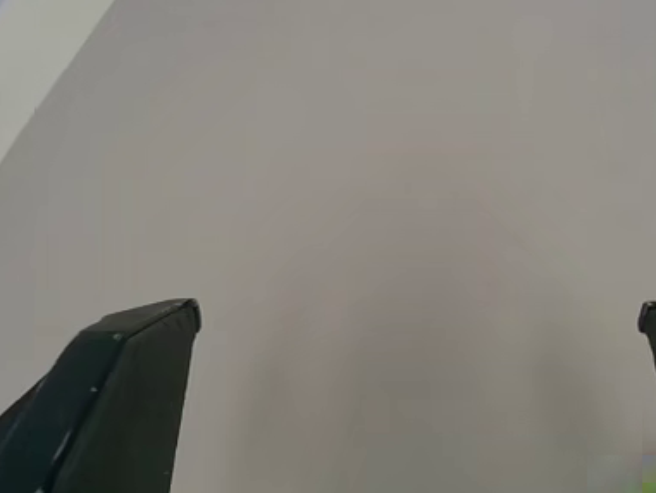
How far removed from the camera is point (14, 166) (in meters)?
0.473

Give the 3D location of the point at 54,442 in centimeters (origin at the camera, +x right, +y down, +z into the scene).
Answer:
(-2.5, 1.8, 6.2)

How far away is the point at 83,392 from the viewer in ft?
0.223

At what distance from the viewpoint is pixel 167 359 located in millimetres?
91

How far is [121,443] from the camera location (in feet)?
0.234

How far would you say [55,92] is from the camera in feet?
1.697

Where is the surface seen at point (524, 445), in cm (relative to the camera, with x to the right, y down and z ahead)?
(4.9, 4.9, 16.3)

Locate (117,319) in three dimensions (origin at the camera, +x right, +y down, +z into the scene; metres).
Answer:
(-0.026, 0.009, 0.086)

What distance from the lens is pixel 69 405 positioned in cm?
6.6

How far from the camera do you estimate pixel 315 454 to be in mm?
190

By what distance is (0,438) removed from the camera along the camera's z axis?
6.4 cm

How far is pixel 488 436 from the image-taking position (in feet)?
0.562
